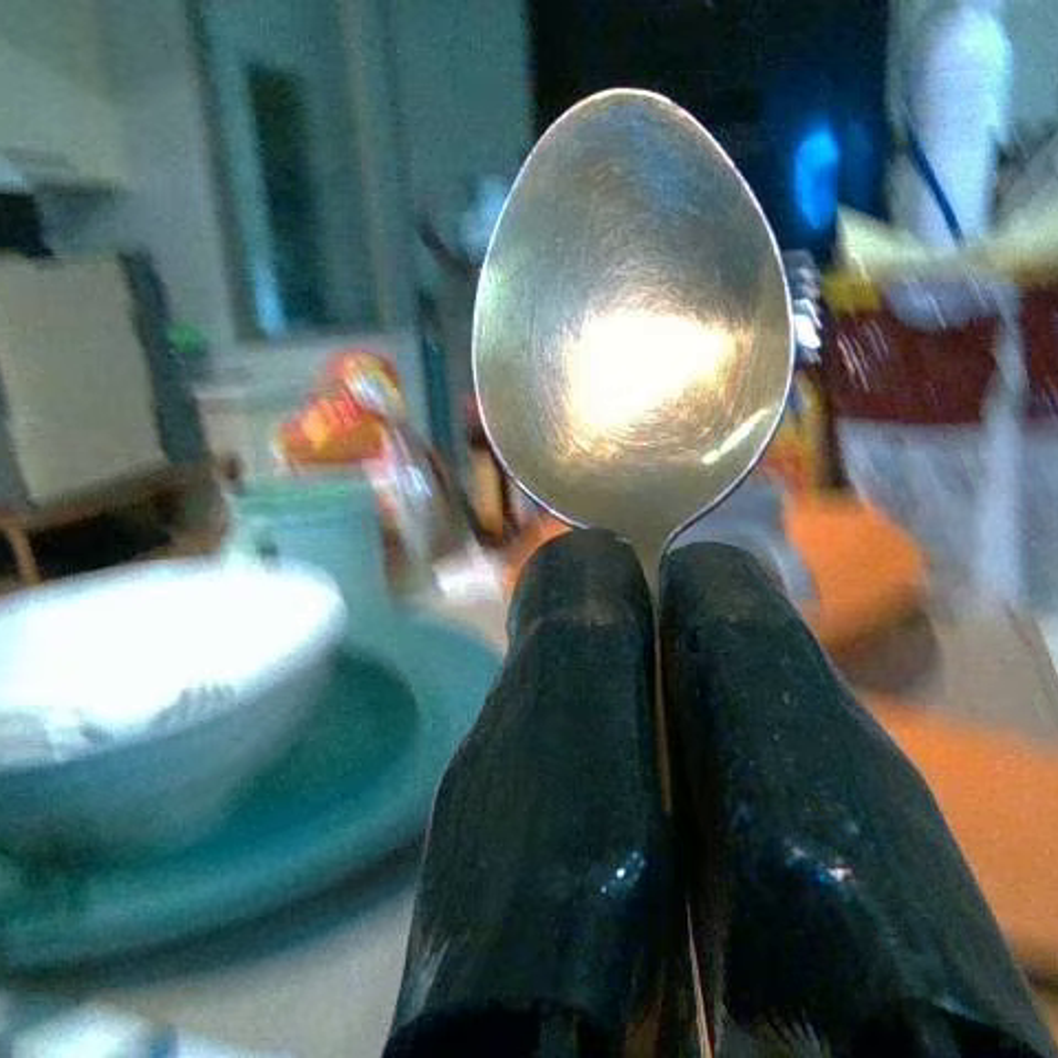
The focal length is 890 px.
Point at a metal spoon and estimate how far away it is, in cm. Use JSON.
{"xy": [633, 331], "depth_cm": 12.2}
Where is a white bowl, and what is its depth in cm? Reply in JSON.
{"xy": [60, 673], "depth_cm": 33.9}
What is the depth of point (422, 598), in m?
0.529
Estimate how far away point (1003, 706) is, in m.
0.343
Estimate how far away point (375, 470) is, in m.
0.560
